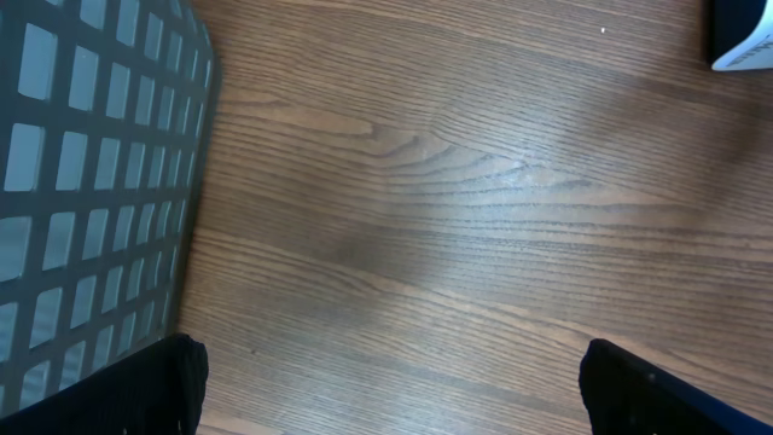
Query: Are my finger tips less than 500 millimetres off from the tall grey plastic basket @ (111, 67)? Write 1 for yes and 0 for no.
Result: 1
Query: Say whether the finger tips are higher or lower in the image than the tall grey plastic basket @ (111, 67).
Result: lower
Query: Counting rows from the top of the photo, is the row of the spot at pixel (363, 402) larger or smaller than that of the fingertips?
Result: larger
